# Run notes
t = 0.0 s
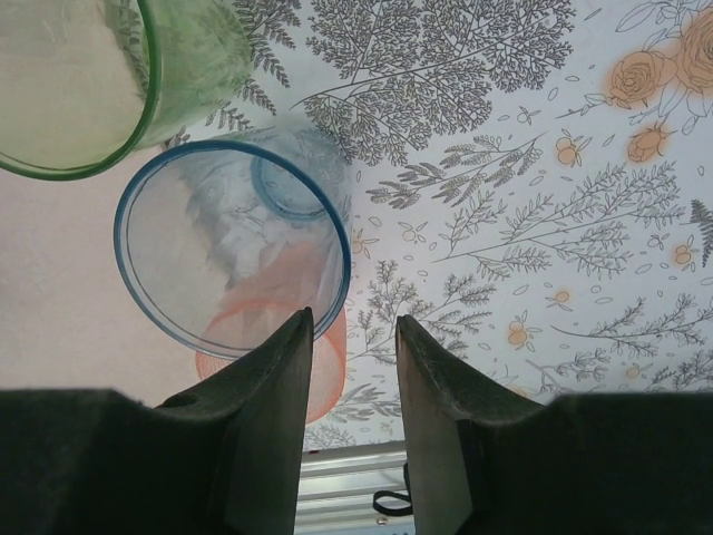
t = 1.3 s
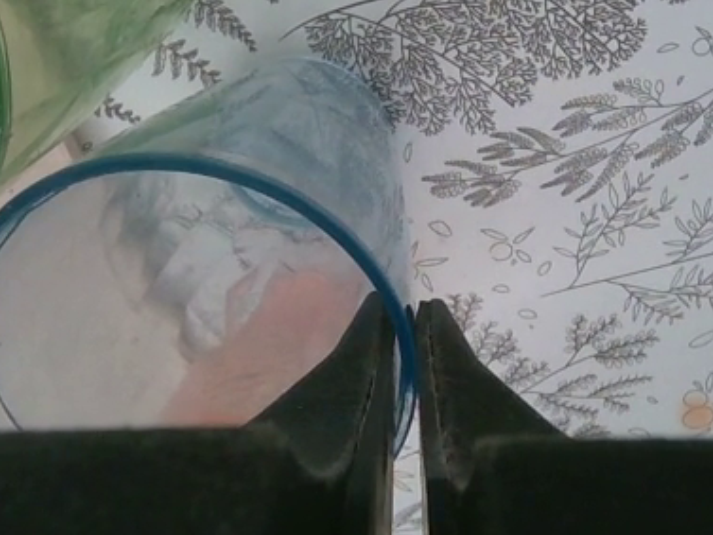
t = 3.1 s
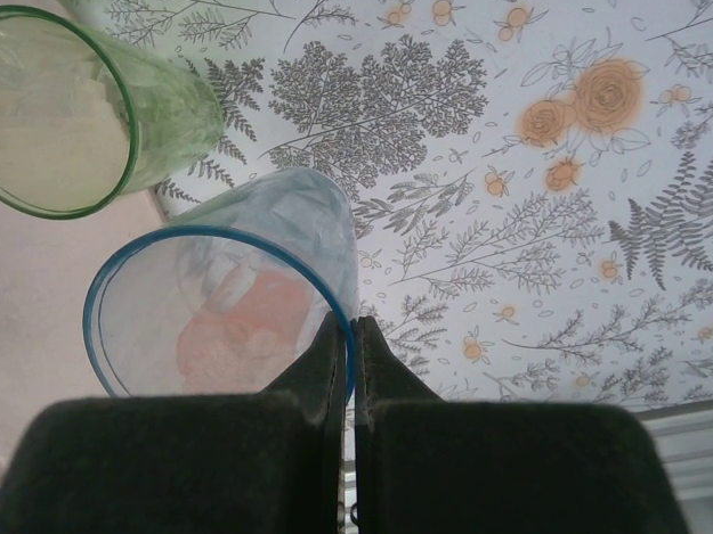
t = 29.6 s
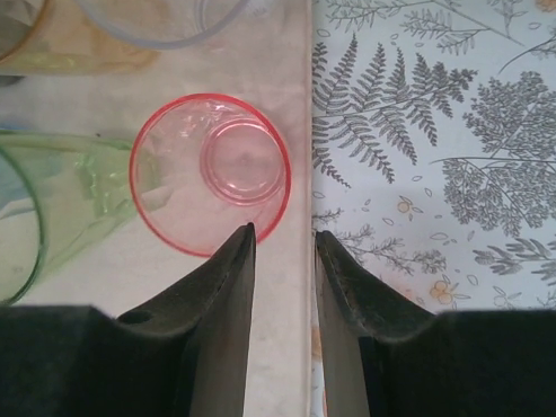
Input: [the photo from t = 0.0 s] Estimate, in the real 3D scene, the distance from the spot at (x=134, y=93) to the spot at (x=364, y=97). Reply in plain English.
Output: About 13.8 centimetres, straight-line.
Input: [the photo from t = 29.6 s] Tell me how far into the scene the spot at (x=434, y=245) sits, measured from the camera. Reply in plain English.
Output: 30.6 centimetres.
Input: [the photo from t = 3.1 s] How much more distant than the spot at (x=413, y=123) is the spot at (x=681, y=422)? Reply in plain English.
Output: 6.3 centimetres.
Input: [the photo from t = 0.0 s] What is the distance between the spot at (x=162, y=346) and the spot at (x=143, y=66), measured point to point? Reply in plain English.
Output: roughly 19.9 centimetres
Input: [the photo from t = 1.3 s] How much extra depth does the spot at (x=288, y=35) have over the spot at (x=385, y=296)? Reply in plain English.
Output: Close to 11.1 centimetres.
